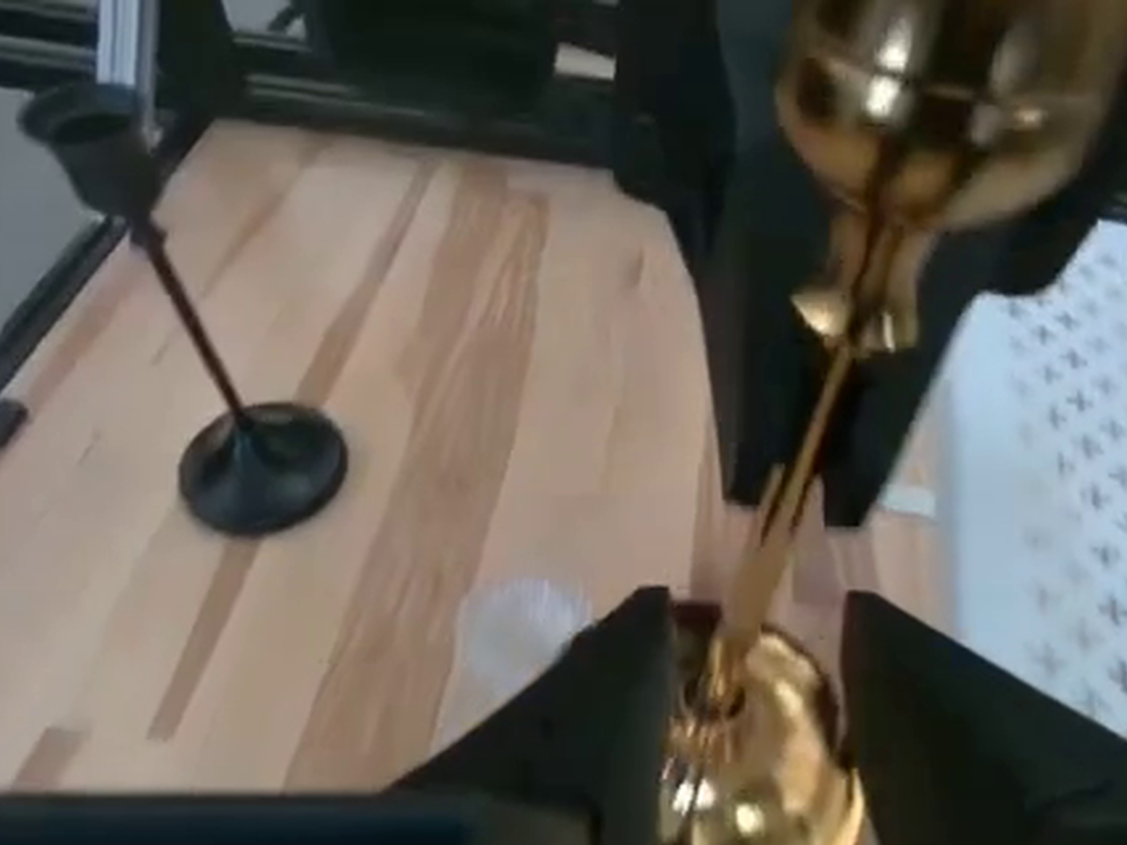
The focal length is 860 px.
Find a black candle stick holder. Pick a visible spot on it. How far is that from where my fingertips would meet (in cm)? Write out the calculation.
Where the fingertips would meet: pixel (765, 628), depth ≈ 10.9 cm
Black candle stick holder: pixel (264, 464), depth ≈ 35.5 cm
Forward = object depth - fingertip depth = 35.5 - 10.9 = 24.6 cm
Right of the fingertips ≈ -18.4 cm
Down from the fingertips ≈ -2.6 cm
Total distance = √(forward² + right² + down²) = √(24.6² + (-18.4)² + (-2.6)²) = 30.8 cm
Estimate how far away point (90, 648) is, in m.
0.318
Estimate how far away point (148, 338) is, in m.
0.413
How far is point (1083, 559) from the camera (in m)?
0.192
